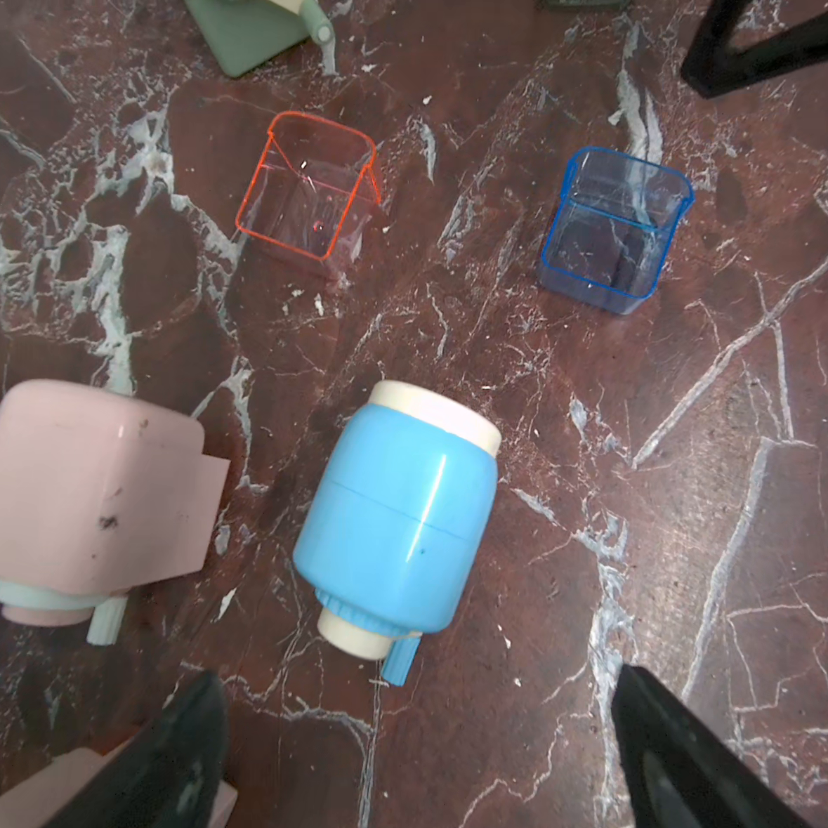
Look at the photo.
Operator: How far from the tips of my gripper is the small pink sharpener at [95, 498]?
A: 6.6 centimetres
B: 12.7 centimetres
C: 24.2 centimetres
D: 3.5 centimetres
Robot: B: 12.7 centimetres
